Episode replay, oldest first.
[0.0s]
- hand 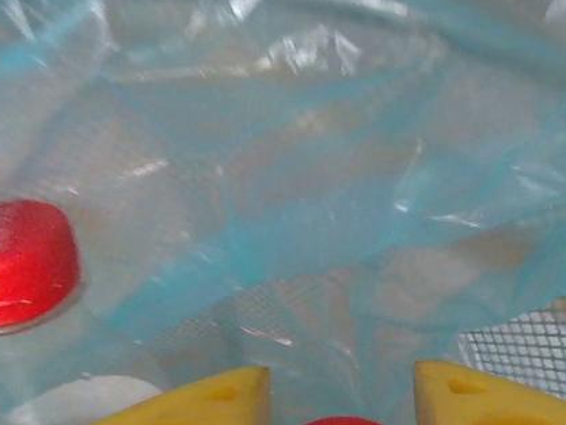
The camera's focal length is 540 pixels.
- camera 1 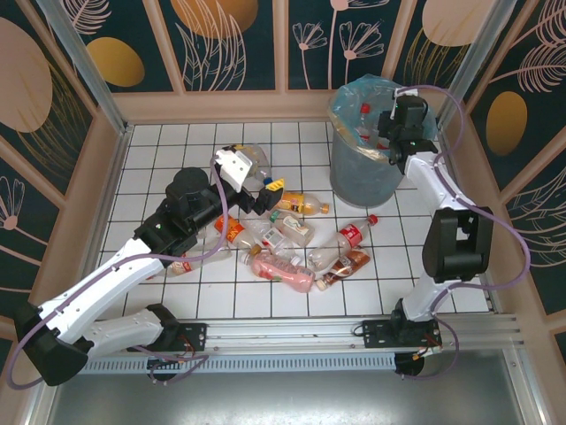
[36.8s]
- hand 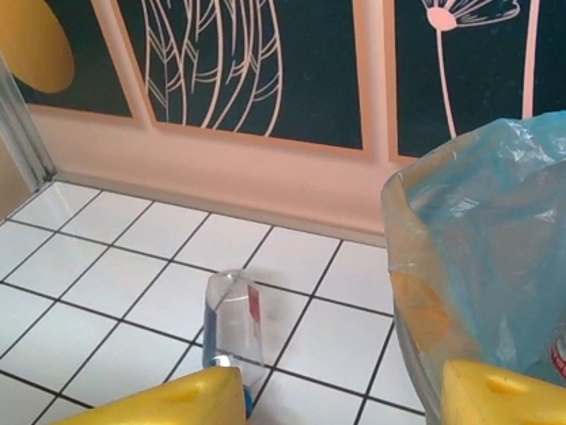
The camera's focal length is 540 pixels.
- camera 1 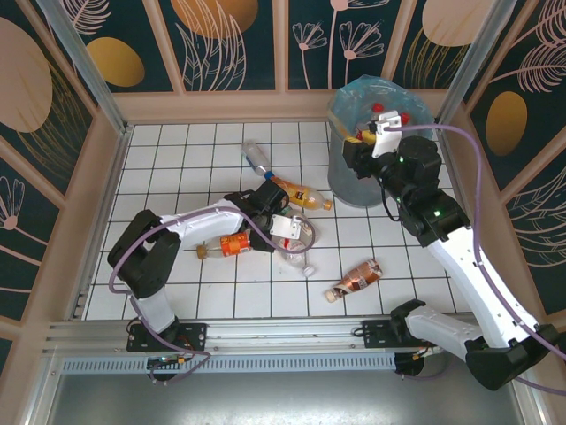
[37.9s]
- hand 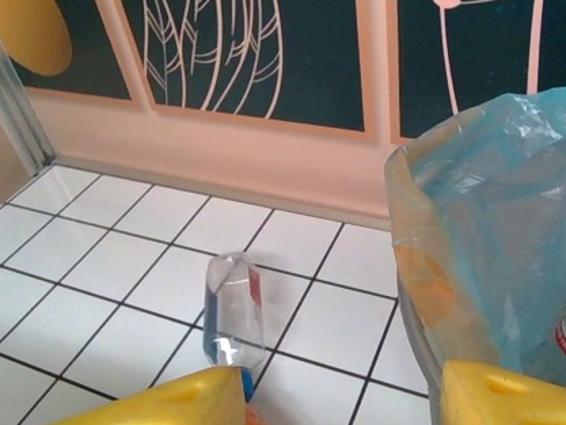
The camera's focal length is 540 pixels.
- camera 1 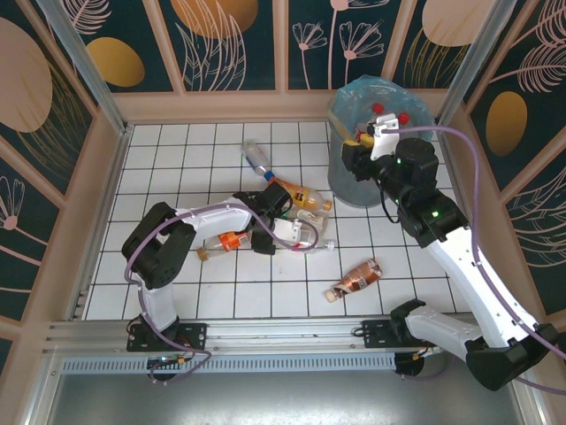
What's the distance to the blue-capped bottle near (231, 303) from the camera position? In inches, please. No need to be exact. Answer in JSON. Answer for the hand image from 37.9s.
{"estimate_in": 23}
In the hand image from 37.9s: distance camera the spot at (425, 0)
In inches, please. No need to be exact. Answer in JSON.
{"estimate_in": 19}
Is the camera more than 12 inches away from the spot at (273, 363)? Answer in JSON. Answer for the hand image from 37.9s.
{"estimate": true}
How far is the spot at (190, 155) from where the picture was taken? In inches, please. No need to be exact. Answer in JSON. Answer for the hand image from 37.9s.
{"estimate_in": 31}
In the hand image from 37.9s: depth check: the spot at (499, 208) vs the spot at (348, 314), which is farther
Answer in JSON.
{"estimate": "spot at (348, 314)"}
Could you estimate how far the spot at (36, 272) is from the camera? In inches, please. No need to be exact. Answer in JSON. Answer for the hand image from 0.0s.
{"estimate_in": 5}
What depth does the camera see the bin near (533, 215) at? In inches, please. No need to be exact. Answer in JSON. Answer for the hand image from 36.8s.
{"estimate_in": 12}
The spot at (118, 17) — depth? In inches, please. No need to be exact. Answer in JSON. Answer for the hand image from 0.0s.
{"estimate_in": 4}
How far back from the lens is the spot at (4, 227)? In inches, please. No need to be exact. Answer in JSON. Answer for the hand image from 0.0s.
{"estimate_in": 5}
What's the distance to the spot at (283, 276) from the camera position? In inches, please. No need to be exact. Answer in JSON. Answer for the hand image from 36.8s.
{"estimate_in": 26}
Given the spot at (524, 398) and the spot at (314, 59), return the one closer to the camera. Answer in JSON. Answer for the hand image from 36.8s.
{"estimate": "spot at (524, 398)"}
